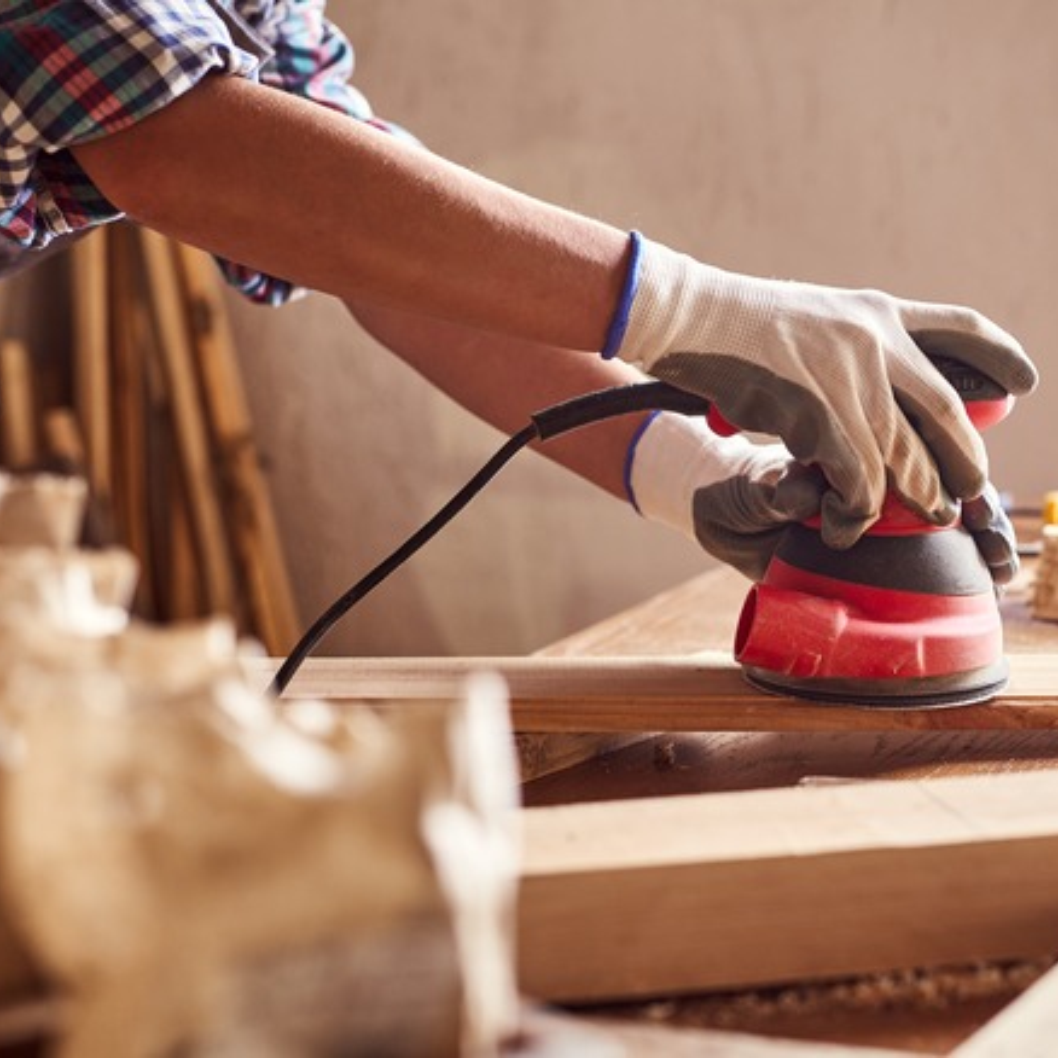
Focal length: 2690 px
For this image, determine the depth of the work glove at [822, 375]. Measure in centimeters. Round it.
125 centimeters
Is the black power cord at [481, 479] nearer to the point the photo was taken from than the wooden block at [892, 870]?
nope
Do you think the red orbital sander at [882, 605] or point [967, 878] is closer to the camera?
point [967, 878]
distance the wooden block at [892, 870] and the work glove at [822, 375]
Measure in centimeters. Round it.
35 centimeters
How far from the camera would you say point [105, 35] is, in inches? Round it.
47 inches
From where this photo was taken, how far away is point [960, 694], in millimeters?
1255 millimeters
